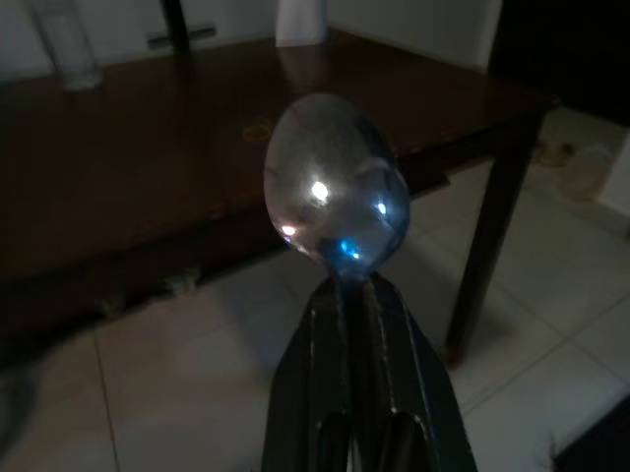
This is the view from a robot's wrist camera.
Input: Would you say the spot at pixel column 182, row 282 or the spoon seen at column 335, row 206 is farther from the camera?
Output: The spot at pixel column 182, row 282.
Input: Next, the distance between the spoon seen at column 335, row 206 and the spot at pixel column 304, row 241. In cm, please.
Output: 1.4 cm.
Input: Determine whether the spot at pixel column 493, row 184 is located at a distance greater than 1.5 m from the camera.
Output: No.
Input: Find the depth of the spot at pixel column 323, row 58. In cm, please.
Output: 79.0 cm.
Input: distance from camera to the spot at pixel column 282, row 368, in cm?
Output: 8.1 cm.
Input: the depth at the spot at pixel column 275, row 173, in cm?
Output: 12.3 cm.
